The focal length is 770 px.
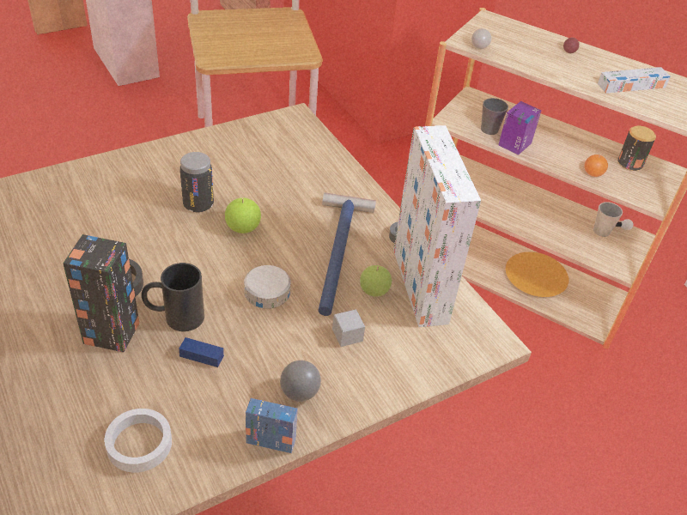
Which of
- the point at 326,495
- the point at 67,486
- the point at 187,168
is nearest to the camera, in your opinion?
the point at 67,486

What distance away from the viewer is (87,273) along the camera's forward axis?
1.187m

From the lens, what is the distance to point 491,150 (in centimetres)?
225.7

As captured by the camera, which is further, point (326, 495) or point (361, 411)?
point (326, 495)

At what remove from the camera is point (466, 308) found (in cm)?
144.4

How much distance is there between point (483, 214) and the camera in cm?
244.3

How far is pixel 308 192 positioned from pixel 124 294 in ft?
1.713

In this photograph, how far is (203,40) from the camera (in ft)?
8.956

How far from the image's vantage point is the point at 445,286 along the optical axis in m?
1.333

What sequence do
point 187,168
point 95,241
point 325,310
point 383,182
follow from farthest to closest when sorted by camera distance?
1. point 383,182
2. point 187,168
3. point 325,310
4. point 95,241

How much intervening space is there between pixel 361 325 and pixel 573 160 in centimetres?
116.9

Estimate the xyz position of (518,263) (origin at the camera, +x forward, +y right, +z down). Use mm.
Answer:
(2664, 604, 19)

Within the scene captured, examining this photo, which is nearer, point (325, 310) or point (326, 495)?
point (325, 310)

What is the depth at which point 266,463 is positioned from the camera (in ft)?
3.870

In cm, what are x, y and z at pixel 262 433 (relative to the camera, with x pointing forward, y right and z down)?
(117.4, -12.4, 26.9)

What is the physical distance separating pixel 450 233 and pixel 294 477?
3.459 feet

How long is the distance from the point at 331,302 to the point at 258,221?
245 millimetres

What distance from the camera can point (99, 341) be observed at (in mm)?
1302

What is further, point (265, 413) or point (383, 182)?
point (383, 182)

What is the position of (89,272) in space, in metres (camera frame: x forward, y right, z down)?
(1.184, -0.390, 0.023)

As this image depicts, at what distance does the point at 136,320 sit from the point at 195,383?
0.537 feet

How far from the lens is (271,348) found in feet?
4.402

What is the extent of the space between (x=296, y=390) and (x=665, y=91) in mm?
1397
